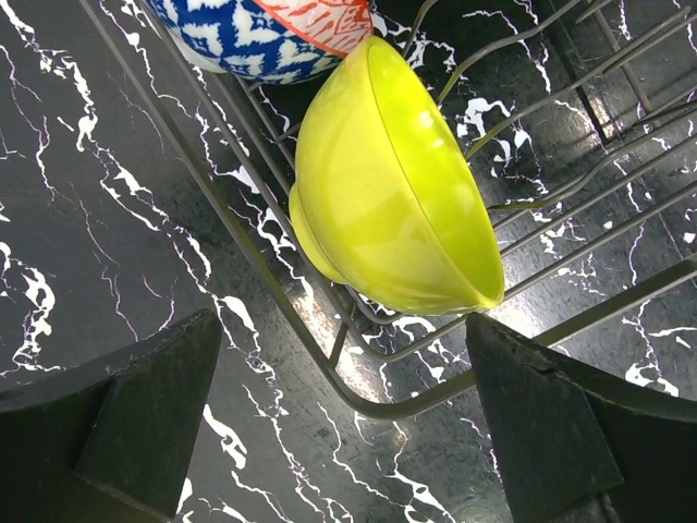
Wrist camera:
Question: what depth is the surface at (x=388, y=144) at
Use m. Return JSON.
Answer: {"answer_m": 0.118}

Question: Depth of the surface at (x=588, y=438) from the viewer in m? Return JSON.
Answer: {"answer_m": 0.075}

Question: I'm trying to figure out if the surface at (x=430, y=89) or the surface at (x=252, y=75) is closer to the camera. Which? Return JSON.
Answer: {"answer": "surface at (x=252, y=75)"}

Question: Would you say the surface at (x=562, y=99) lies more than 0.56 m from where the camera is? Return JSON.
Answer: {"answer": false}

